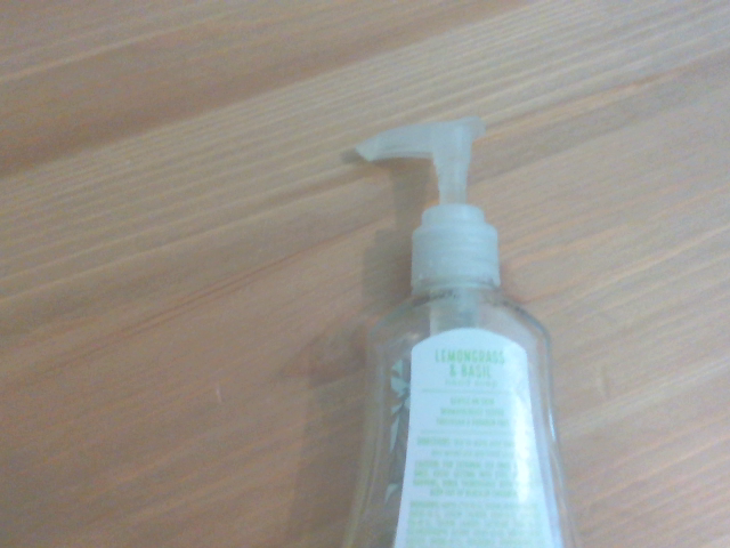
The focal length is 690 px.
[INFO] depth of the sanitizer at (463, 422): 197 mm
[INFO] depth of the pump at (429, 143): 251 mm
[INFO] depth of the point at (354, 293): 235 mm
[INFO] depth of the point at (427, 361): 205 mm
